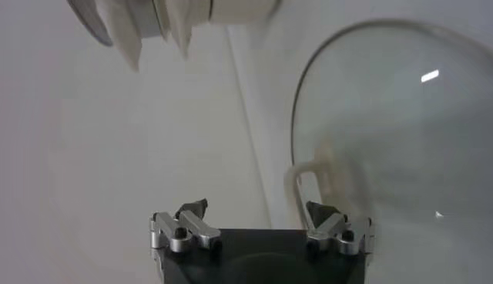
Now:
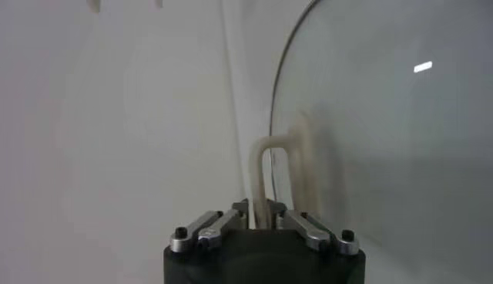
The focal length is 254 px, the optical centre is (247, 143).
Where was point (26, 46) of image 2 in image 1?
[61, 97]
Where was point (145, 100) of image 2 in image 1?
[168, 133]
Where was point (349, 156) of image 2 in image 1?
[366, 175]
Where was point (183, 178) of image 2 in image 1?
[209, 201]
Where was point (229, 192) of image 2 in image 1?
[253, 210]
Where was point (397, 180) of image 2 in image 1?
[410, 194]
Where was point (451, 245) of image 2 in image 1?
[460, 245]
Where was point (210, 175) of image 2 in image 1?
[234, 196]
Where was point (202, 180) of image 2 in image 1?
[227, 202]
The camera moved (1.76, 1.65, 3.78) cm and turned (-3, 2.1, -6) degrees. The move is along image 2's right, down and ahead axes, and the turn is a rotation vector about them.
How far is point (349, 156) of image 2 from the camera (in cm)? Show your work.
Same point in image 1: (366, 175)
Lens distortion: small
With the camera's turn undone = (366, 175) rotated by (3, -2.1, 6) degrees = (351, 173)
Disparity in y = 173 - 156 = 17 px
Pixels from centre = 173 - 143 = 30 px
Depth = (focal length * move down - pixels from centre * move ahead) / disparity = (254 * 1.65 - 30 * 3.78) / 17 = (419.1 - 113.4) / 17 = 305.7 / 17 = 18.0 cm
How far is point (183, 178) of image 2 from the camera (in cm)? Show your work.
Same point in image 1: (209, 201)
Lens distortion: small
With the camera's turn undone = (209, 201) rotated by (3, -2.1, 6) degrees = (195, 183)
Disparity in x = 195 - 183 = 12 px
Pixels from centre = 195 - 247 = -52 px
Depth = (focal length * move right - pixels from centre * move ahead) / disparity = (254 * 1.76 - (-52) * 3.78) / 12 = (447.04 - (-196.56)) / 12 = 643.6 / 12 = 53.6 cm
